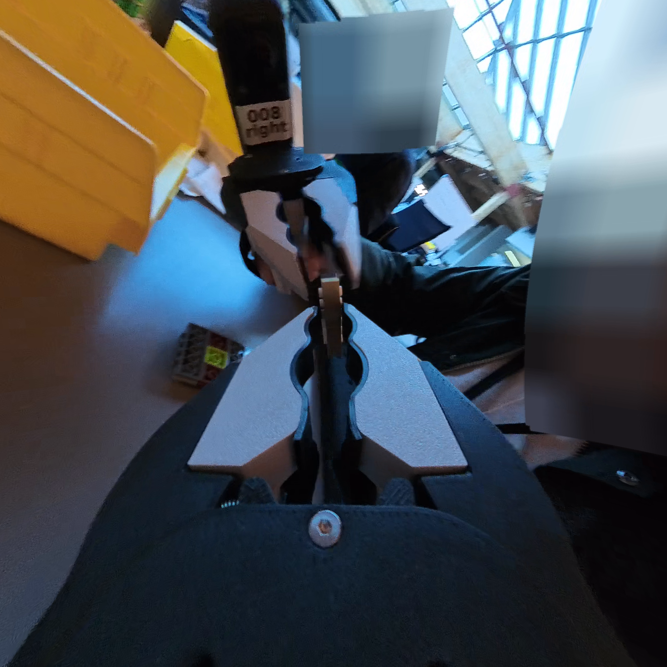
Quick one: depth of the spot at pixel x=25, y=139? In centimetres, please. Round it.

Roughly 14 centimetres.

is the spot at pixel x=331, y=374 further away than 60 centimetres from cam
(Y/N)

N.

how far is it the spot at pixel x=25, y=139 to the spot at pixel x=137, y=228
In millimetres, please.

Roughly 56 millimetres.

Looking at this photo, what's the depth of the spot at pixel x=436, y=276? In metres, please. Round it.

Roughly 0.47 metres.

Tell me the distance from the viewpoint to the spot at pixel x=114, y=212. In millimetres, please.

Roughly 169 millimetres.

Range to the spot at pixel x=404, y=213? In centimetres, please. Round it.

Roughly 149 centimetres.

